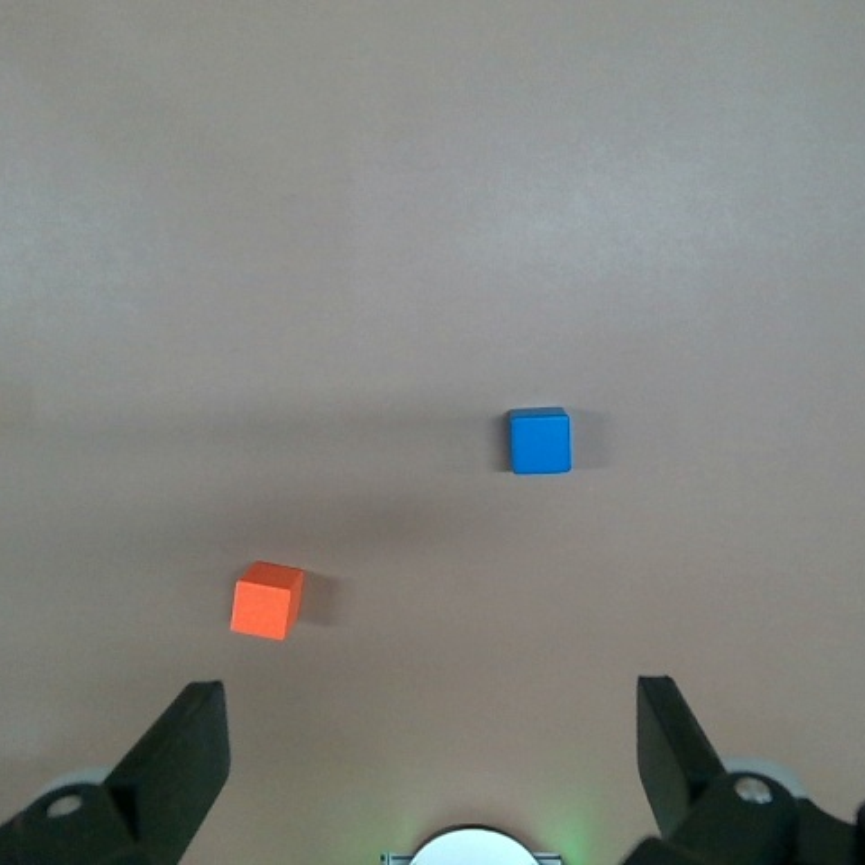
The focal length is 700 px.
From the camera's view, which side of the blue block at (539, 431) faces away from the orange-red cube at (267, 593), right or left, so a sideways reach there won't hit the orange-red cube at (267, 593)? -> right
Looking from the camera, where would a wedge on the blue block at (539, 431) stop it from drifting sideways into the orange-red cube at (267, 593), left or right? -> left
